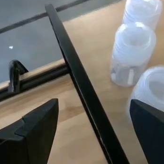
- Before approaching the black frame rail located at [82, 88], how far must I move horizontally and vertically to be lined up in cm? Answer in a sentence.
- 1.1 cm left and 0.3 cm up should do it.
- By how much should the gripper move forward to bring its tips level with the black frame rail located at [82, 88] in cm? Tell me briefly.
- Approx. 2.7 cm.
